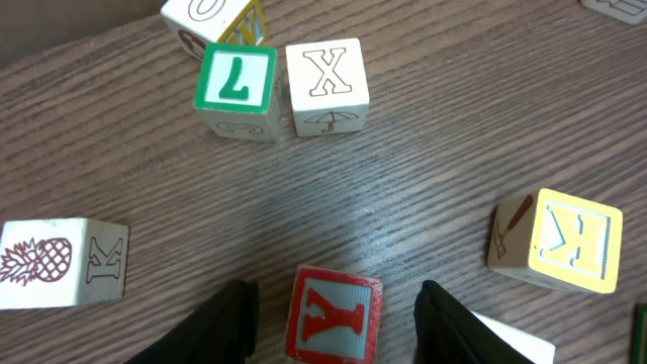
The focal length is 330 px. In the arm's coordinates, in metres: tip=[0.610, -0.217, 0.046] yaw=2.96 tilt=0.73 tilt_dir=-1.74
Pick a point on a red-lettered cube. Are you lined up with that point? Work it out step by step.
Red-lettered cube: pixel (336, 308)
Where the gripper would land if lowered straight down: (322, 296)
Offset right in the picture: about 0.005 m
Offset up in the picture: about -0.003 m
Picture right, in the arm's axes = (cos(yaw), sin(yaw)) = (cos(2.96), sin(2.96)) = (-0.984, 0.181)
Picture up, in the arm's axes = (-sin(yaw), cos(yaw)) = (-0.181, -0.984)
Move = offset right * picture right + offset up * picture up = 0.005 * (-0.984, 0.181) + (-0.003) * (-0.181, -0.984) = (-0.004, 0.004) m
Target = tip + move = (0.610, -0.217) + (-0.004, 0.004) = (0.606, -0.213) m
Distance to move = sqrt((-0.004)^2 + 0.004^2) = 0.006 m
Lined up (within 0.02 m)? 0.006 < 0.02, so yes
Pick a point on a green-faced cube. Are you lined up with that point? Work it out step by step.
Green-faced cube: pixel (239, 94)
Where the gripper would land if lowered straight down: (322, 296)
Offset right in the picture: about -0.033 m
Offset up in the picture: about 0.074 m
Picture right, in the arm's axes = (cos(yaw), sin(yaw)) = (cos(2.96), sin(2.96)) = (-0.984, 0.181)
Picture up, in the arm's axes = (-sin(yaw), cos(yaw)) = (-0.181, -0.984)
Move = offset right * picture right + offset up * picture up = -0.033 * (-0.984, 0.181) + 0.074 * (-0.181, -0.984) = (0.019, -0.079) m
Target = tip + move = (0.610, -0.217) + (0.019, -0.079) = (0.629, -0.296) m
Distance to move = sqrt(0.019^2 + (-0.079)^2) = 0.081 m
Lined up (within 0.02 m)? 0.081 >= 0.02, so no
